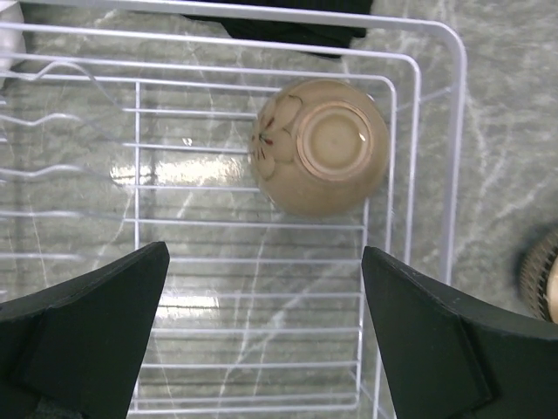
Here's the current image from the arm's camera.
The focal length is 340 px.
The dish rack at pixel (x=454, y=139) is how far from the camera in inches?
About 7.8 in.

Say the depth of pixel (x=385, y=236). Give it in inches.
The camera is 12.4 in from pixel (x=385, y=236).

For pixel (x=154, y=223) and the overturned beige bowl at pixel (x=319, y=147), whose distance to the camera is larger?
Pixel (x=154, y=223) is farther.

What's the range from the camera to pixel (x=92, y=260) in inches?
Somewhere near 11.7 in.

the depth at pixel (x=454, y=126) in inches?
About 7.7 in.

